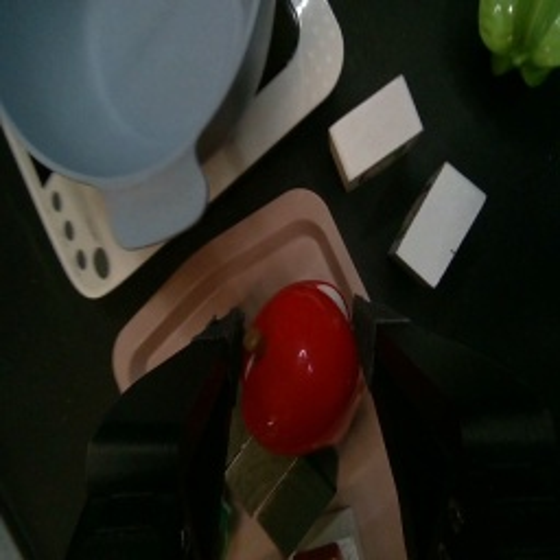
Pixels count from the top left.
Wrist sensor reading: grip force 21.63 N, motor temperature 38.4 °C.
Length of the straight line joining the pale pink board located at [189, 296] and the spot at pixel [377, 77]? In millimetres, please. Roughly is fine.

138

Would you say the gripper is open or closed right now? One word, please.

Closed

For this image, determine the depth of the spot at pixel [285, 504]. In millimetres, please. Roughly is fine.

153

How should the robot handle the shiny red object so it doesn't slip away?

Hold it with a gentle, even grip on both sides, since its surface looks smooth and rounded.

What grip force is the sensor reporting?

21.63 N

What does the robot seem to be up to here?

It seems to be picking up or placing a red, tomato-like object at a pink tray.

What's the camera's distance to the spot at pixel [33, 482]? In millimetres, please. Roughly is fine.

230

